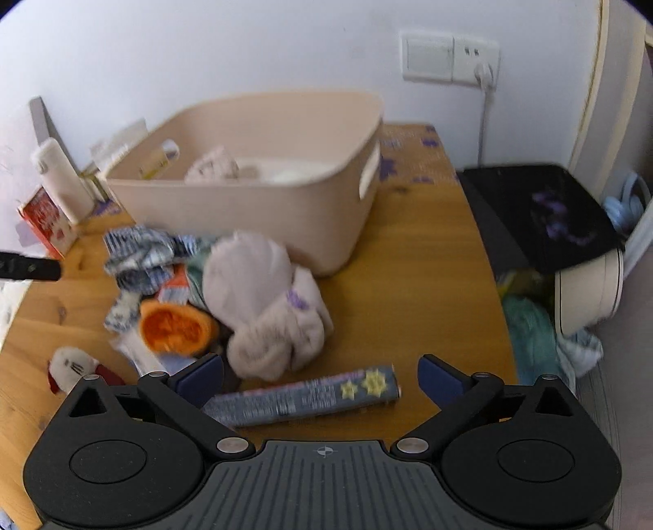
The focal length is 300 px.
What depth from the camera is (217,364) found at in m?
0.117

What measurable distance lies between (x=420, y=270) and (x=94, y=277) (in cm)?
42.2

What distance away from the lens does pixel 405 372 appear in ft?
0.743

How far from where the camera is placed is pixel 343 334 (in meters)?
0.254

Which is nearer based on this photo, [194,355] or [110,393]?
[110,393]

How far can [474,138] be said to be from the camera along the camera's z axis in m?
0.488

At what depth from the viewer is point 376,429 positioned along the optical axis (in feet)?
0.665

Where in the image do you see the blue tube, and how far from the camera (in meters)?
(302, 398), 0.201 meters

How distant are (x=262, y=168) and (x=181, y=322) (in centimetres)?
28.4

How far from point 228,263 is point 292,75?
410 mm

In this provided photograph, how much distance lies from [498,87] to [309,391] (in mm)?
573

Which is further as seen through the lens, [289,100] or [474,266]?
[289,100]

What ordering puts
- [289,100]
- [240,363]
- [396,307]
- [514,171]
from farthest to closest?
[514,171], [289,100], [396,307], [240,363]

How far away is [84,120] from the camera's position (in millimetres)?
457

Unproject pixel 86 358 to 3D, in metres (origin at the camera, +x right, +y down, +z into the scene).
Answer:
(-0.221, 0.068, 0.217)

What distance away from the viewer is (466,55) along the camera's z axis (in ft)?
1.187

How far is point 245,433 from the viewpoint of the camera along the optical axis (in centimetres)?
20.9

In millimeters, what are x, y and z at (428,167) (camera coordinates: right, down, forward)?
(146, -165, 387)
